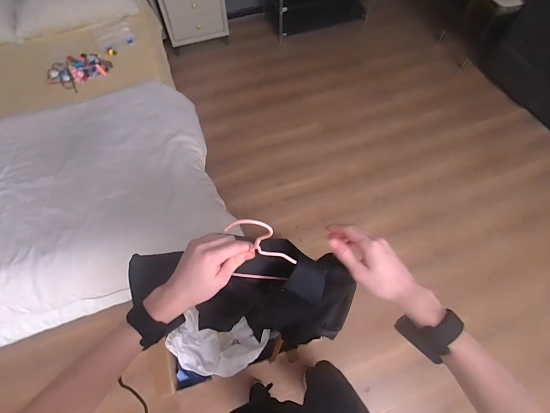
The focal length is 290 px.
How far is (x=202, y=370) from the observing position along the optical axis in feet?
3.77

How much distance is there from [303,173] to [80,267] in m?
1.35

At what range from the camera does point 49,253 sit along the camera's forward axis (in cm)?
108.6

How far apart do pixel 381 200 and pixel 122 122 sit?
5.178 feet

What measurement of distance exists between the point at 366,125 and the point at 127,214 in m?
1.86

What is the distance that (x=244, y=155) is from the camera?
1.95 metres

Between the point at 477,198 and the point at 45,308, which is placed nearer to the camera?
the point at 45,308

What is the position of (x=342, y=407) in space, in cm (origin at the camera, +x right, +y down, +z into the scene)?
(17.1, 50.9, 73.8)

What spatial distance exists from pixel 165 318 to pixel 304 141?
1.94 meters

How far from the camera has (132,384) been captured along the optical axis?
4.207ft

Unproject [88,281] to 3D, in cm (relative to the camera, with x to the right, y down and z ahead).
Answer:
(-75.4, 30.2, 118.0)

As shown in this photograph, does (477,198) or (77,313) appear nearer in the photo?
(77,313)

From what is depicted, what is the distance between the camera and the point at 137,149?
4.464 ft

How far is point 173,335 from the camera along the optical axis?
3.916ft

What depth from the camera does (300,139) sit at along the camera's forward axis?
7.192 feet

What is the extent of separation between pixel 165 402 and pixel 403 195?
1816mm

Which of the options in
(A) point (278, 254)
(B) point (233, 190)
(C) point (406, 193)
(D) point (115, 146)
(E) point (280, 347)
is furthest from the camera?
(C) point (406, 193)

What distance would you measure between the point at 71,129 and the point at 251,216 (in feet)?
3.39

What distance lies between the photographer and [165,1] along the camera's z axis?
234.3cm

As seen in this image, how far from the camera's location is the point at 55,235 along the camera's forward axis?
110.7 cm

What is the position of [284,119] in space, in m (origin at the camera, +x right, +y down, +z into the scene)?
(0.074, -0.705, 2.364)

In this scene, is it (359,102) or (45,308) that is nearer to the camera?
(45,308)

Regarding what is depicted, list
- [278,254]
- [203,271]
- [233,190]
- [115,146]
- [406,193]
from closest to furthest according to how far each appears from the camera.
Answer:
1. [203,271]
2. [278,254]
3. [115,146]
4. [233,190]
5. [406,193]
